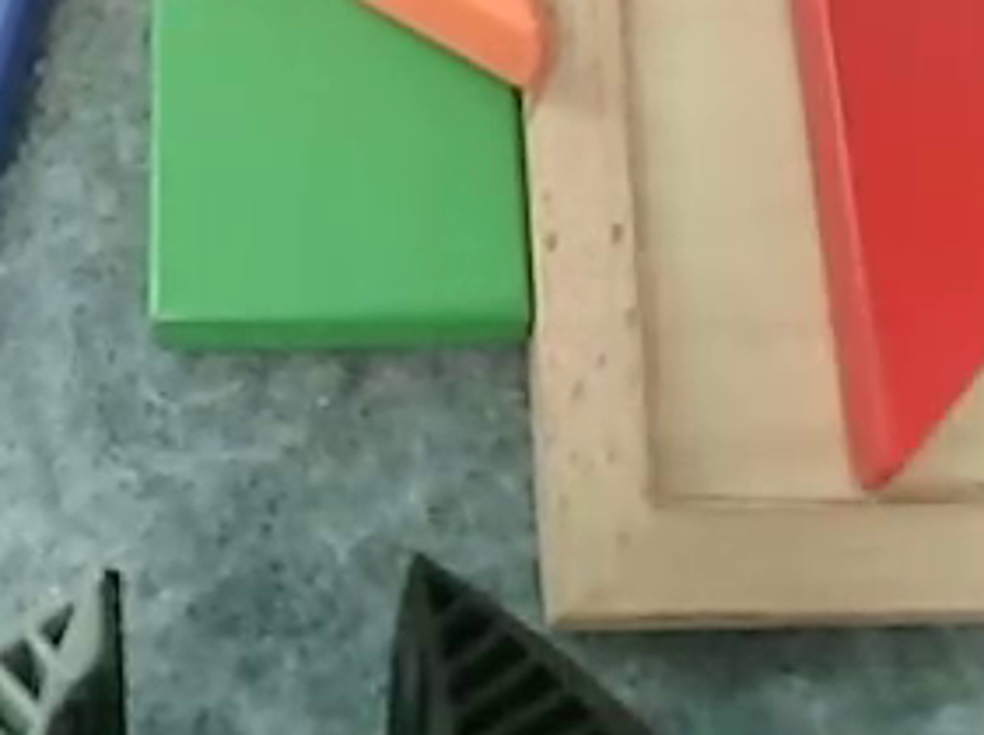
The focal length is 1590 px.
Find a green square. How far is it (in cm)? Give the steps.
Location: (334, 166)
Opposite edges: (148, 168), (523, 168)
Apparent size = 523 - 148 = 375 px
True size ~ 3.4 cm
Depth = focal length * true size / apparent size = 1590 * 3.4 / 375 = 14.4 cm
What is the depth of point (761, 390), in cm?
14.3
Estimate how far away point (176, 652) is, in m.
0.143
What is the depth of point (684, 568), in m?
0.135
